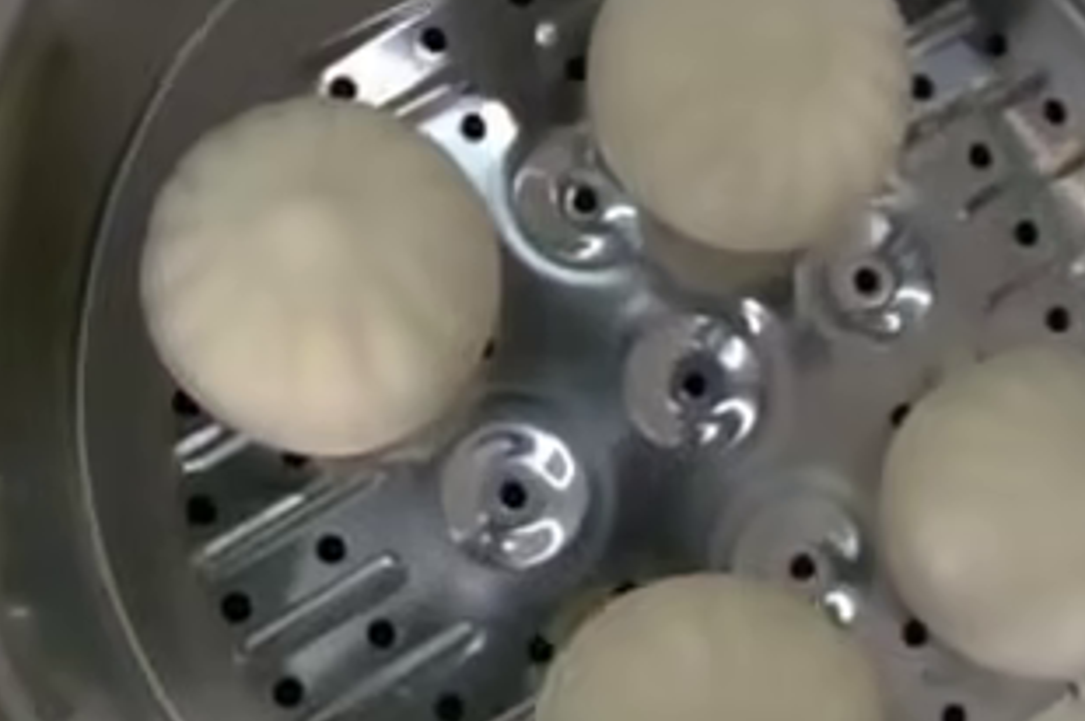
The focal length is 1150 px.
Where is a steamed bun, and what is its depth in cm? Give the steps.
Position in the image: (323, 243)
Edge pixels: (159, 196), (479, 356)
Size in pixels = sqrt((479 - 159)^2 + (356 - 196)^2) = 358 px
True size: about 7.3 cm
Depth = focal length * true size / size in pixels = 1150 * 7.3 / 358 = 23.4 cm
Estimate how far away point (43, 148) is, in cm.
22.5
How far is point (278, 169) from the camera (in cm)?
23.2
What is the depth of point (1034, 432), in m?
0.245
